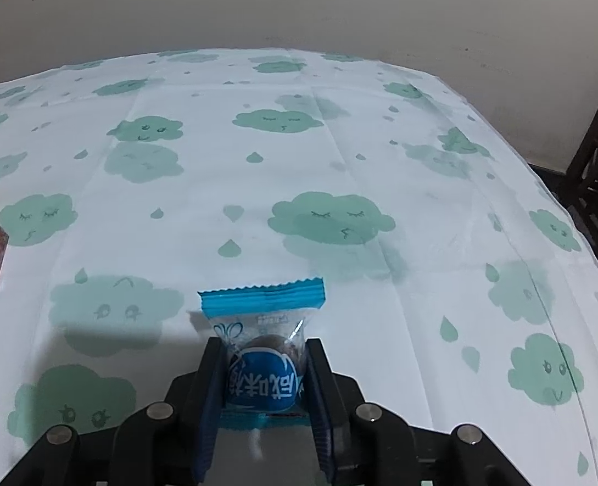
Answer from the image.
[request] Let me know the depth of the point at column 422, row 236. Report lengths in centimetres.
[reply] I'd say 19.6 centimetres.
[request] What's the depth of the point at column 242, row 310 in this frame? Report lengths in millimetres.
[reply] Estimated at 113 millimetres.
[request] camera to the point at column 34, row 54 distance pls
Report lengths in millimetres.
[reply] It's roughly 775 millimetres from the lens.
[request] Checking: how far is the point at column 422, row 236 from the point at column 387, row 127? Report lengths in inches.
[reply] About 5.5 inches, straight-line.
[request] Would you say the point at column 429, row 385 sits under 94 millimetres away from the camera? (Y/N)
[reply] N.
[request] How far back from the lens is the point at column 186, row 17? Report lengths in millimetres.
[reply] The camera is 854 millimetres from the point at column 186, row 17.
